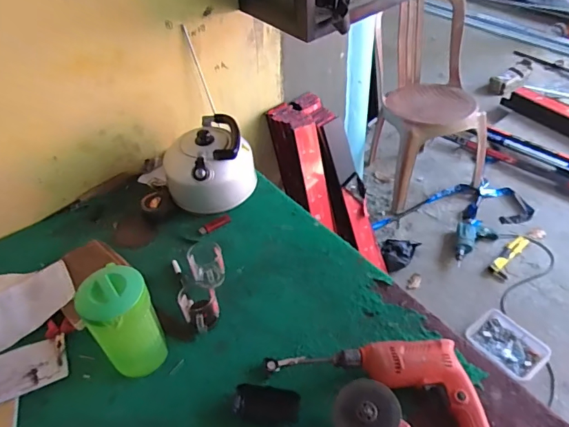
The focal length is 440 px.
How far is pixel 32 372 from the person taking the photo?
0.80 m

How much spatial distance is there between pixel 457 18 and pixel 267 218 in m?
1.36

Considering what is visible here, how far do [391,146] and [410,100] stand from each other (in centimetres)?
54.1

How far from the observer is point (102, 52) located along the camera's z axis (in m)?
1.05

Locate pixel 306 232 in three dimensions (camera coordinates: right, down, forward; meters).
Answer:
(0.051, 0.044, 1.041)

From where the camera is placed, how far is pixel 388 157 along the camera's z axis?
237.9 centimetres

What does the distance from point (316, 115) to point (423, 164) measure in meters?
1.03

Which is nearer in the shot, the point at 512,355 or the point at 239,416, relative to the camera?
the point at 239,416

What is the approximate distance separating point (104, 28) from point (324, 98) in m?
0.76

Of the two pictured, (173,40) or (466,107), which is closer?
(173,40)

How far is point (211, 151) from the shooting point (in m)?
1.02

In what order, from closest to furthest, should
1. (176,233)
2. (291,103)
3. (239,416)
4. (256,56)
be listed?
(239,416)
(176,233)
(256,56)
(291,103)

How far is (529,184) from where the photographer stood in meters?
2.09

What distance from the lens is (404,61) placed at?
77.55 inches

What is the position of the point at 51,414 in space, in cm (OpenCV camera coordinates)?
(-39.7, 34.2, 75.6)

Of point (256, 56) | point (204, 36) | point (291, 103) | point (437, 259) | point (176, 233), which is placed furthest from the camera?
point (437, 259)

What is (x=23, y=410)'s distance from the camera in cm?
76.3

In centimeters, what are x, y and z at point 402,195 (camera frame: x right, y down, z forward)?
(50.7, -7.5, 190.8)

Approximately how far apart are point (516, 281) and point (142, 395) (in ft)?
4.80

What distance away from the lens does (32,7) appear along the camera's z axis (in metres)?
1.00

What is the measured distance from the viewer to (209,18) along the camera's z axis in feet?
3.71

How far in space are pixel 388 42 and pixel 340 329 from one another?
1458 millimetres

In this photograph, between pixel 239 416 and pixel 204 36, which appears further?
pixel 204 36
